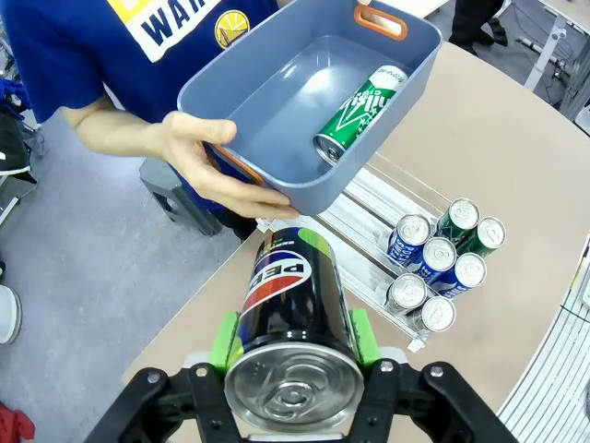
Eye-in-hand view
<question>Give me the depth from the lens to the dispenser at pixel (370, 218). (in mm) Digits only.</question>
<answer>628</answer>
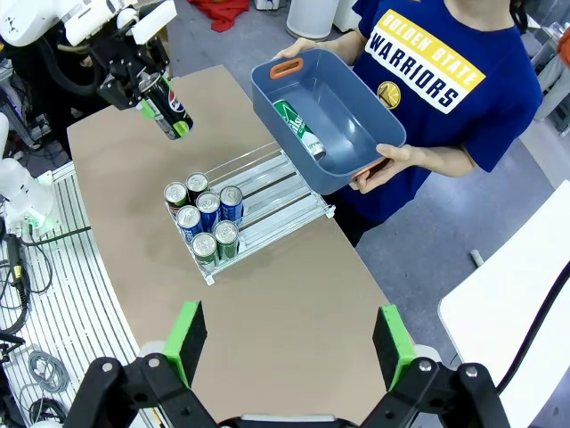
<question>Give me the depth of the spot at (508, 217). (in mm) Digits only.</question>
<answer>2063</answer>
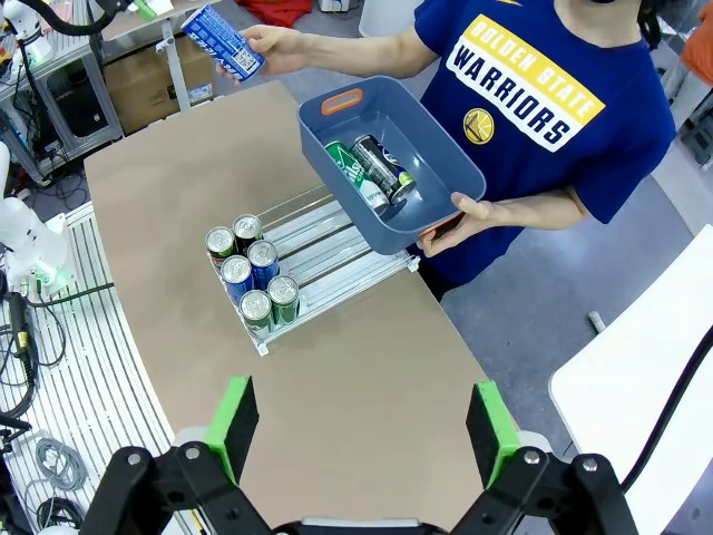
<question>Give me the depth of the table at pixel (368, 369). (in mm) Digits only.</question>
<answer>762</answer>
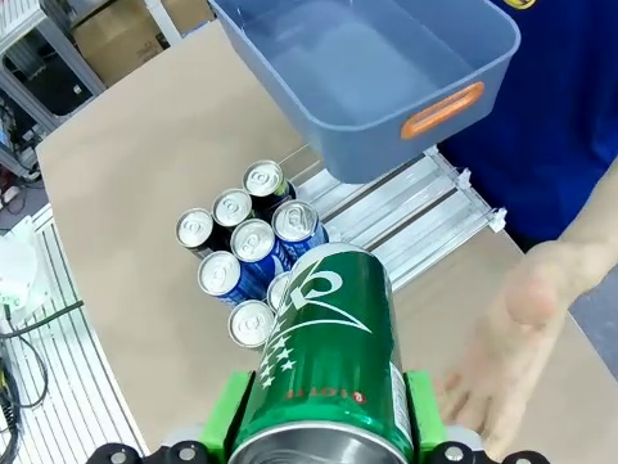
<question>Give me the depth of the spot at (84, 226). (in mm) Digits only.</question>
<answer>755</answer>
